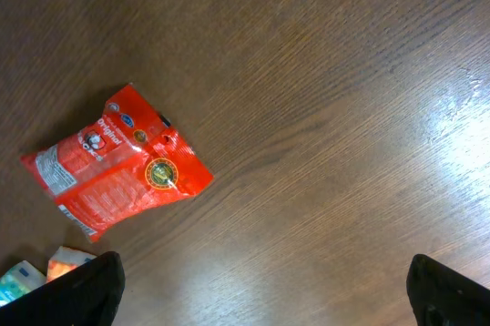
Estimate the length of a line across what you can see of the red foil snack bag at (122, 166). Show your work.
Actual span ≈ 13.8 cm
Endpoints: (60, 210), (175, 130)
Span in the image = √((175 - 60)² + (210 - 130)²) = 140 px
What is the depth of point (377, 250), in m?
0.306
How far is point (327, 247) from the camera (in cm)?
31.1
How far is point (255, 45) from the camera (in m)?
0.240
